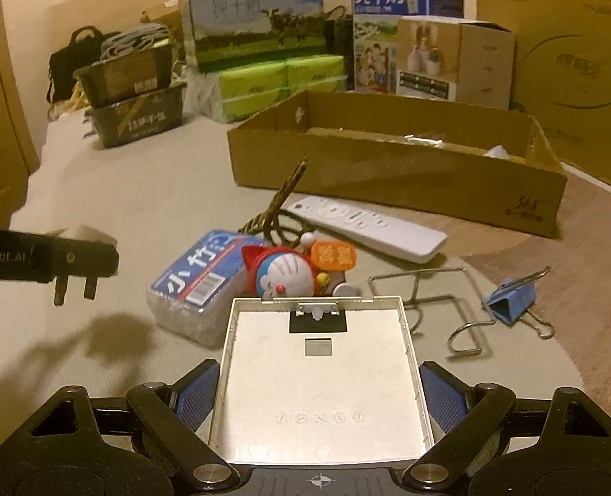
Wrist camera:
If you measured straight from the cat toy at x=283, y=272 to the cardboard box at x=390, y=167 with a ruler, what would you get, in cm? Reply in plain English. The distance separating the cat toy at x=283, y=272 and the cardboard box at x=390, y=167 is roughly 16 cm.
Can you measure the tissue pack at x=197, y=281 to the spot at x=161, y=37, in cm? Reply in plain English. The real-world distance between the tissue pack at x=197, y=281 and the spot at x=161, y=37 is approximately 126 cm.
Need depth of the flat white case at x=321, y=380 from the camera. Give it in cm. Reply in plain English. The flat white case at x=321, y=380 appears at a camera distance of 14 cm.
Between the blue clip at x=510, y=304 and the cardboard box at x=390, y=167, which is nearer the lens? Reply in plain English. Of the cardboard box at x=390, y=167 and the blue clip at x=510, y=304, the shallower in depth is the blue clip.
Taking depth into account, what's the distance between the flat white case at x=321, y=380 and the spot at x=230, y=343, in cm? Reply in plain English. The distance of the flat white case at x=321, y=380 from the spot at x=230, y=343 is about 4 cm.
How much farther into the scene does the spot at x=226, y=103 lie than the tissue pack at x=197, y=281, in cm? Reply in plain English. The front-to-back separation from the tissue pack at x=197, y=281 back to the spot at x=226, y=103 is 38 cm.
